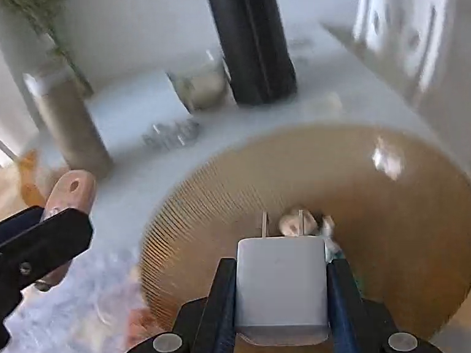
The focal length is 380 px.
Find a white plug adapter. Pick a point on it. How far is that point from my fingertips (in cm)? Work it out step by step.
Where the fingertips would meet: at (281, 278), depth ≈ 12.9 cm
White plug adapter: at (281, 282), depth ≈ 10.7 cm
Forward = object depth − fingertip depth = 10.7 − 12.9 = -2.2 cm
Right of the fingertips ≈ 0.0 cm
Down from the fingertips ≈ -0.5 cm
Total distance = √(forward² + right² + down²) = √((-2.2)² + 0.0² + (-0.5)²) = 2.3 cm
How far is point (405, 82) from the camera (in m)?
0.705
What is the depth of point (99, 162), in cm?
53.3
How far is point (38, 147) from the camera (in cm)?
74.1
